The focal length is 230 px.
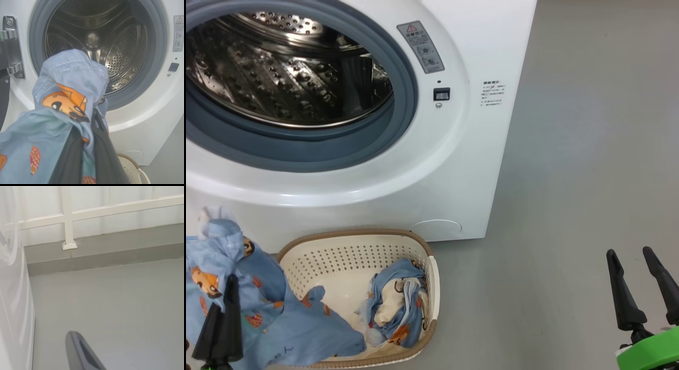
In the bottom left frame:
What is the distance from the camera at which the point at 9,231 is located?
527mm

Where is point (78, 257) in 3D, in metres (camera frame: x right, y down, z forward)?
(-0.070, -0.103, 1.210)

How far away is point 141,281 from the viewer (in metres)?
1.10

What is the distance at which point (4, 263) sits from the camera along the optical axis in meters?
0.44

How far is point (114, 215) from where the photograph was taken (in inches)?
56.83

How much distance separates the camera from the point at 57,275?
1194 mm

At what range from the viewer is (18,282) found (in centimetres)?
57.1

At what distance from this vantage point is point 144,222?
1.48m

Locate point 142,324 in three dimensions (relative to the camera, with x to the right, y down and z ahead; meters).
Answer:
(0.165, 0.160, 0.842)

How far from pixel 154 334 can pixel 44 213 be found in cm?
83.7

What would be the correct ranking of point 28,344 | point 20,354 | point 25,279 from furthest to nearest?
point 25,279, point 28,344, point 20,354

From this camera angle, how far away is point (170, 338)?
0.78 meters

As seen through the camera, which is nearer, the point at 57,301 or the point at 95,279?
the point at 57,301

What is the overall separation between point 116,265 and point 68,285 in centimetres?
27.5

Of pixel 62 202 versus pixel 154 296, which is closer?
pixel 154 296

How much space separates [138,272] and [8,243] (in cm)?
78.4

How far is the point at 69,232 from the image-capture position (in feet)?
4.21

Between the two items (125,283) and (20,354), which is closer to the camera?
(20,354)

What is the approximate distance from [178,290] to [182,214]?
0.62 m

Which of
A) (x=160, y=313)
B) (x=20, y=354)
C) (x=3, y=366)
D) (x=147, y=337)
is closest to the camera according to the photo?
(x=3, y=366)

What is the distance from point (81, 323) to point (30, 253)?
0.62 meters

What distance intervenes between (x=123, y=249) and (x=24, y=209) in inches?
21.51

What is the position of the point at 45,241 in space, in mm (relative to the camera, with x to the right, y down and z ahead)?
(-270, -220, 1373)
